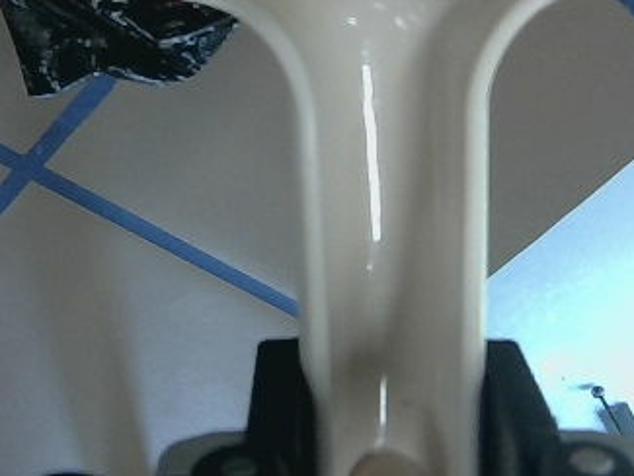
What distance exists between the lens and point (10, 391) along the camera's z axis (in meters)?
0.51

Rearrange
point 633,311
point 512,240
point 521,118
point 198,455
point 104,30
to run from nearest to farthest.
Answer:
point 198,455
point 104,30
point 521,118
point 512,240
point 633,311

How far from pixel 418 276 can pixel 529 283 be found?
1.46 m

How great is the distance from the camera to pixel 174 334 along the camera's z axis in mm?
501

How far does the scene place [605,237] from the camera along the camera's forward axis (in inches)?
59.83

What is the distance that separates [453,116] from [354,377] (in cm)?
4.5

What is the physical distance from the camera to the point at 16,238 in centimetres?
44.5

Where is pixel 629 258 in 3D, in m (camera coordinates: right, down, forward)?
(0.533, 0.035, 1.557)

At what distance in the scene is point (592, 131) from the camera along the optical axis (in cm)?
45.1

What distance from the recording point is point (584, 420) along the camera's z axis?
1.82 meters

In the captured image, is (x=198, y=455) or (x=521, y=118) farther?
(x=521, y=118)

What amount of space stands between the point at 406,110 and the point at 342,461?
57 millimetres

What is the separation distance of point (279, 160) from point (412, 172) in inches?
11.63

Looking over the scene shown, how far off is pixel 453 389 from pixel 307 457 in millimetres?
25

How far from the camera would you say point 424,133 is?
0.14 m

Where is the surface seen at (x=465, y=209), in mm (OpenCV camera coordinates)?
(23, -4, 140)

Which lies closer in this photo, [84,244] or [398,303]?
[398,303]

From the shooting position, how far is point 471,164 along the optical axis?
13.7cm

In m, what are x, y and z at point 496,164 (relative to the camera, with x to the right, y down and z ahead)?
(0.091, -0.037, 0.458)

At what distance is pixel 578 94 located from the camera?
0.43 metres

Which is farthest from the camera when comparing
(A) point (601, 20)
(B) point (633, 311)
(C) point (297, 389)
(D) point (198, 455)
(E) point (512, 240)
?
(B) point (633, 311)

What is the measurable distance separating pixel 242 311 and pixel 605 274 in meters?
1.20

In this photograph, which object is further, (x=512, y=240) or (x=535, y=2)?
(x=512, y=240)
